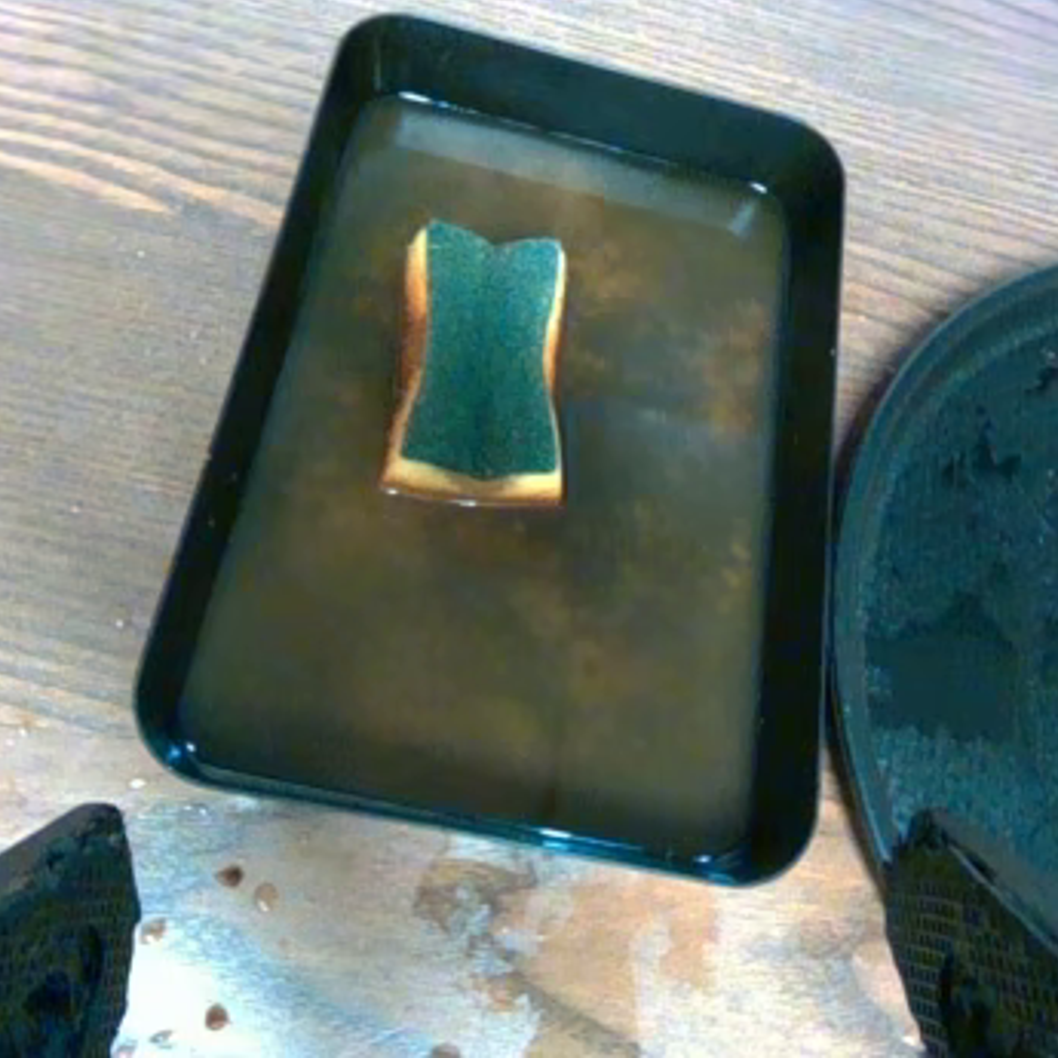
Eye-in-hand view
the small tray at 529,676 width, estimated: 18.8 cm
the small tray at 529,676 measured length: 26.4 cm
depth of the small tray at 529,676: 30.9 cm
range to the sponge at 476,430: 30.4 cm
